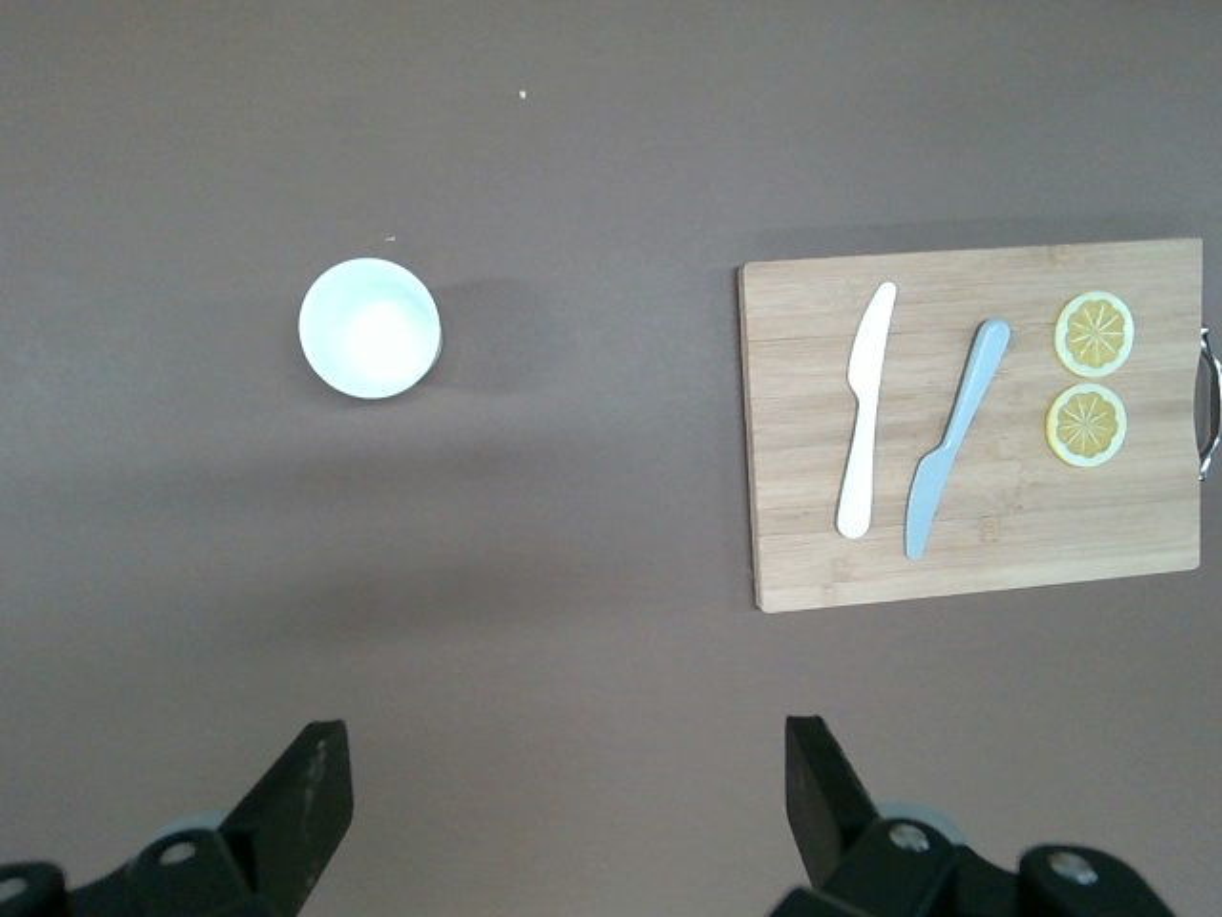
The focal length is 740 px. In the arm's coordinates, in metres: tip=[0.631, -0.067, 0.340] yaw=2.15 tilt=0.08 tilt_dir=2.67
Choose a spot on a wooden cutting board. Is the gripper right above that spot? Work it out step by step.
Wooden cutting board: at (802, 423)
Spot straight below the gripper: (562, 510)
Offset right in the image ≈ 0.164 m
Offset up in the image ≈ 0.057 m
Image right, in the arm's axes = (cos(yaw), sin(yaw)) = (cos(2.15), sin(2.15)) = (-0.547, 0.837)
Image up, in the arm's axes = (-sin(yaw), cos(yaw)) = (-0.837, -0.547)
Move = offset right × image right + offset up × image up = 0.164 × (-0.547, 0.837) + 0.057 × (-0.837, -0.547) = (-0.137, 0.106) m
Target = tip + move = (0.631, -0.067) + (-0.137, 0.106) = (0.494, 0.039) m
Distance to move = √((-0.137)² + 0.106²) = 0.173 m
Lined up (within 0.02 m)? 0.173 ≥ 0.02, so no
